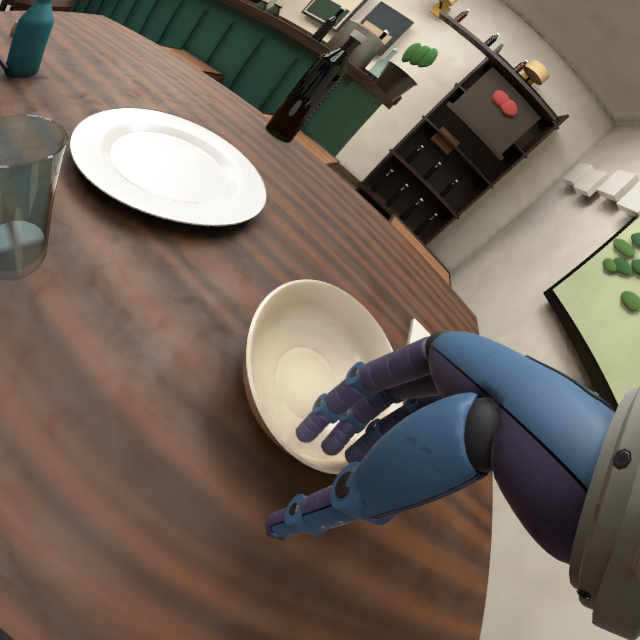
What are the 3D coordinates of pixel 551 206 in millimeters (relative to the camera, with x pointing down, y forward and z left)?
(-1184, 2518, -2414)

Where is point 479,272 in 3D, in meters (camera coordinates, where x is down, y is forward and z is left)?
(-0.508, 3.050, -1.706)

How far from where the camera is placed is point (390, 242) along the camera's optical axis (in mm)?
640

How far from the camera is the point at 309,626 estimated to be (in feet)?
0.45

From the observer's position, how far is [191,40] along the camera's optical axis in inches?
43.87

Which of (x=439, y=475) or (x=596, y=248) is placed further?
(x=596, y=248)

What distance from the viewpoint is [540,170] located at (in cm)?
277.3

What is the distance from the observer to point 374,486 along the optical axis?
9.2cm

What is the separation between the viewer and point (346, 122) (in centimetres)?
152.9

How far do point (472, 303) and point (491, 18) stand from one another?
3.39 m

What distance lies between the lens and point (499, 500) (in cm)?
109.1

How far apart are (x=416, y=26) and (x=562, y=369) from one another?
3.79 meters

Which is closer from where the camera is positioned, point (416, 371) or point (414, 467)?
point (414, 467)

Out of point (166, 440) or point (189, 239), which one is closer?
point (166, 440)

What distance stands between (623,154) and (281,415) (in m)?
3.70

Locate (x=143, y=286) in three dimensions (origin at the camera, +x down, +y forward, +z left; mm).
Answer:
(-26, 218, 138)

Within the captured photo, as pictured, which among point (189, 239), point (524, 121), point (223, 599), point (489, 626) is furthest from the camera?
point (524, 121)

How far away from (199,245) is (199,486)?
214mm

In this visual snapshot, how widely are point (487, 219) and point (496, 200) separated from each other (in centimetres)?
26.8

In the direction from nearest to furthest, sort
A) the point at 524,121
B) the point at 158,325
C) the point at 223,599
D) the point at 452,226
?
1. the point at 223,599
2. the point at 158,325
3. the point at 524,121
4. the point at 452,226

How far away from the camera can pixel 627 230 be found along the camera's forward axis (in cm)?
122.2

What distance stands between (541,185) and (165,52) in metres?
3.90

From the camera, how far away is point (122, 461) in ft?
0.47
